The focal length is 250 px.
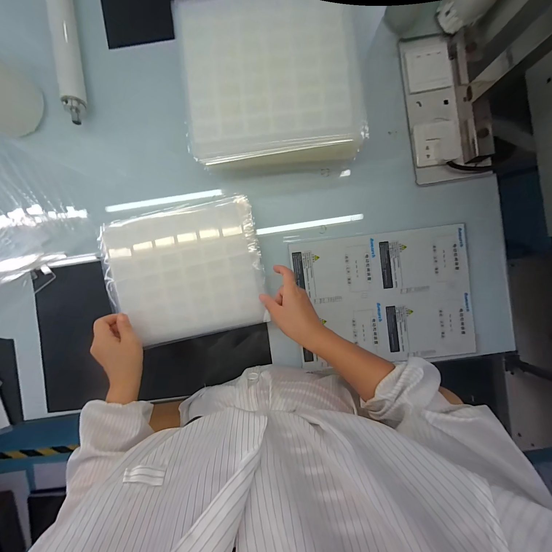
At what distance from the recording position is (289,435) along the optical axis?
0.242 m

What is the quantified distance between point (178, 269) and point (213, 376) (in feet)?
0.983

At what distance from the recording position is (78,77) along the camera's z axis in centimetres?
49.7

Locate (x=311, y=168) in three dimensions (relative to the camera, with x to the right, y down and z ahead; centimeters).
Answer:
(7.5, -22.7, 52.3)

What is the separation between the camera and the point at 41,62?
697 millimetres

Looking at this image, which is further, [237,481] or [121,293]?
[121,293]

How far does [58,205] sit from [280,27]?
0.539m

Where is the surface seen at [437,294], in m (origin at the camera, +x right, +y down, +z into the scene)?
(0.338, 0.038, 0.515)

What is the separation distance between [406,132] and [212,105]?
0.395m

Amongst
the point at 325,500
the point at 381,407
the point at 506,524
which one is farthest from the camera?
the point at 381,407

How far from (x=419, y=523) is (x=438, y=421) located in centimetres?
14.4

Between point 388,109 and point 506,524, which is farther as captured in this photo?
point 388,109

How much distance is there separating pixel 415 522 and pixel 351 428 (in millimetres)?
81

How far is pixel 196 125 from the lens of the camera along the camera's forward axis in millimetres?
399

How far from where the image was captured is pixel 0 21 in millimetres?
616

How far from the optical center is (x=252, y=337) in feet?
2.130

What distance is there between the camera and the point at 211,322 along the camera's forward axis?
448 mm

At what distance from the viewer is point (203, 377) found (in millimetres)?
602

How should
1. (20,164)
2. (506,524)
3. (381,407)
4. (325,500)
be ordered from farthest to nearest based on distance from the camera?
(20,164), (381,407), (325,500), (506,524)

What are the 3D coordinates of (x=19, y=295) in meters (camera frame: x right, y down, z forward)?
(-0.545, 0.041, 0.523)

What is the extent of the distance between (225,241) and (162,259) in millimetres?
122

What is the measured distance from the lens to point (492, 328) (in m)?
0.509

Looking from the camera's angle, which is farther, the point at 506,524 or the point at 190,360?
the point at 190,360
